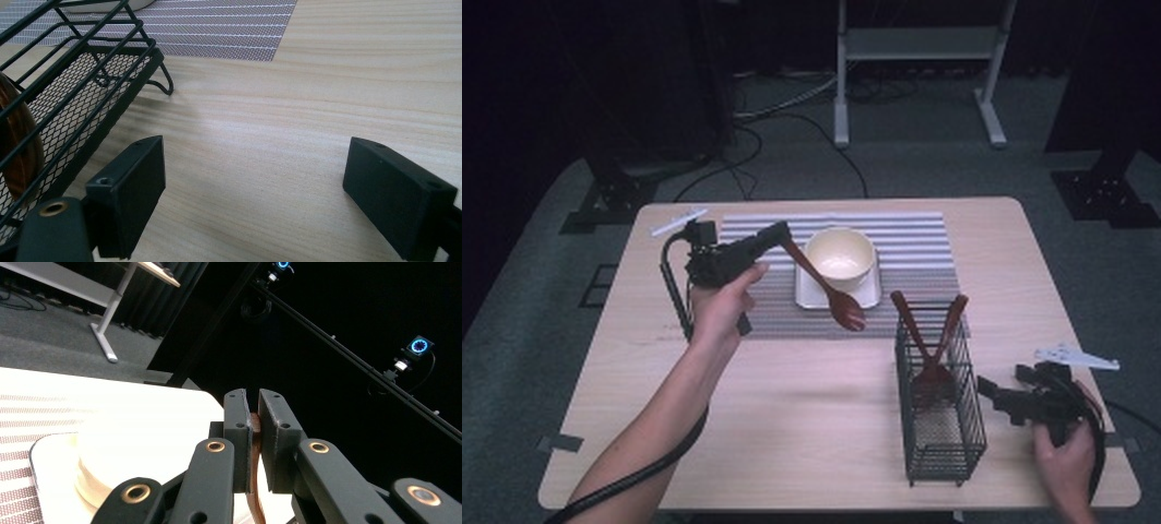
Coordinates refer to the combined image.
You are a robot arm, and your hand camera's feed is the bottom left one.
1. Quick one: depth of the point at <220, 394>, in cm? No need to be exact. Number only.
175
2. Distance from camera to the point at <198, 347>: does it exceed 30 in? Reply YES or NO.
YES
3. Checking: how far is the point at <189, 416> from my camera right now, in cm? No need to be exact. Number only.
53
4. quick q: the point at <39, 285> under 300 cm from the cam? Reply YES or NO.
YES
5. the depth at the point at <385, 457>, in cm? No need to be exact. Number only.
114
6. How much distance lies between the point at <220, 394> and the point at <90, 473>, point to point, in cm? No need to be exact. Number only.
153
